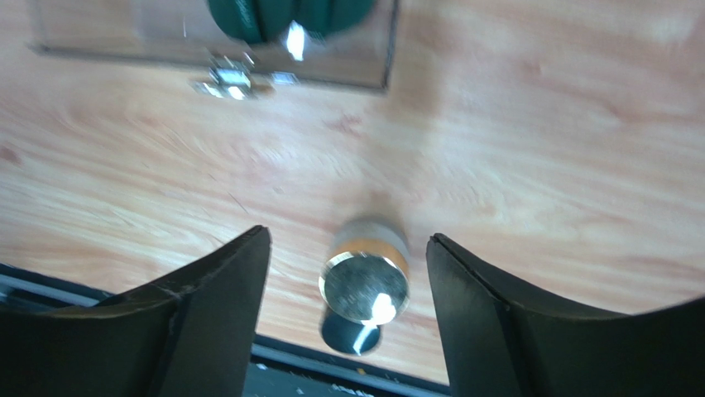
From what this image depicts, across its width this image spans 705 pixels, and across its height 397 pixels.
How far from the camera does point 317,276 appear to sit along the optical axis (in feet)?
0.916

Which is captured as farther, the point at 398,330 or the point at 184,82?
the point at 398,330

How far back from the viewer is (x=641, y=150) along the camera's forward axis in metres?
0.208

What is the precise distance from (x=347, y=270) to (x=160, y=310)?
0.155m

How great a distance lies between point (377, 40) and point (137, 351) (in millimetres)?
191

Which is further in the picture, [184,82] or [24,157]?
[24,157]

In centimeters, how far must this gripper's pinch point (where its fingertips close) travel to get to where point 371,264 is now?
6.7

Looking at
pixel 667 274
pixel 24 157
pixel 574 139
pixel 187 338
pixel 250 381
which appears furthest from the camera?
pixel 250 381

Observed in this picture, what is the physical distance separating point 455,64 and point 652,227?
0.166m

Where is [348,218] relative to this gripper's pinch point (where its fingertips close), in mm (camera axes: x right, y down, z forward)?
(1, -2, 105)

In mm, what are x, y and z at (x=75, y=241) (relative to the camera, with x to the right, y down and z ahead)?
(-230, 39, 298)

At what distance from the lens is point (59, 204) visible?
28.3cm

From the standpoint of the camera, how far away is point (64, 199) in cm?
28.1

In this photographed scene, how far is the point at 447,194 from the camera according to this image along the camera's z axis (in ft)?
0.774

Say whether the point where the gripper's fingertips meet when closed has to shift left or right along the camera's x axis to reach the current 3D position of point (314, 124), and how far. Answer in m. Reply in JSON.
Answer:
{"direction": "left", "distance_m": 0.021}

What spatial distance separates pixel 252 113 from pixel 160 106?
64 mm

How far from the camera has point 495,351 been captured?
7.7 cm

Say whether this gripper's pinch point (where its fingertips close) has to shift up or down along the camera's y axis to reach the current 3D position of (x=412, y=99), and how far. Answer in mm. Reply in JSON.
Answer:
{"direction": "up", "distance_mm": 76}

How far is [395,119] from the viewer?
0.220 metres

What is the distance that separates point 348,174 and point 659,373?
0.673 feet

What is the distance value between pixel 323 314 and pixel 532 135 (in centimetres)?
18.3

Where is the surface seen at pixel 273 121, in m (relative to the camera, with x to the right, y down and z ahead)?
(-0.049, -0.048, 0.231)

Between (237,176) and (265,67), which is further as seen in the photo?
(237,176)

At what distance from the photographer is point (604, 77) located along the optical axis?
7.67 inches

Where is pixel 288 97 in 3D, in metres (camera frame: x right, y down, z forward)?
(-0.037, -0.062, 0.223)

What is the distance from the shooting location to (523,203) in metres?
0.231

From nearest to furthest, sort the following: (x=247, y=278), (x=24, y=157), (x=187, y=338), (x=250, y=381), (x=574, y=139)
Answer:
1. (x=187, y=338)
2. (x=247, y=278)
3. (x=574, y=139)
4. (x=24, y=157)
5. (x=250, y=381)
